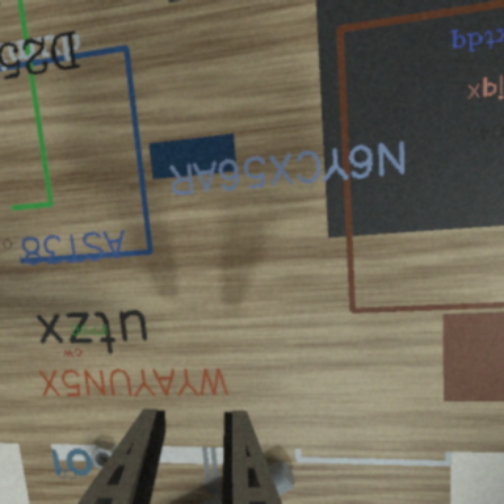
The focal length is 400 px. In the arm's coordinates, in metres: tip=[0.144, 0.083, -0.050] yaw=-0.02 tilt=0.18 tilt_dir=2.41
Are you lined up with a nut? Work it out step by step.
Nut: at (97, 453)
Spot straight below the gripper: (218, 360)
Error right in the image ≈ -0.052 m
Error up in the image ≈ -0.045 m
Image right, in the arm's axes = (cos(yaw), sin(yaw)) = (cos(-0.02), sin(-0.02)) = (1.000, -0.020)
Image up, in the arm's axes = (-sin(yaw), cos(yaw)) = (0.020, 1.000)
Move = error right × image right + error up × image up = -0.052 × (1.000, -0.020) + (-0.045) × (0.020, 1.000) = (-0.053, -0.044) m
Target = tip + move = (0.144, 0.083) + (-0.053, -0.044) = (0.091, 0.039) m
Length of the move = √((-0.053)² + (-0.044)²) = 0.069 m
Lined up (within 0.02 m)? 0.069 ≥ 0.02, so no
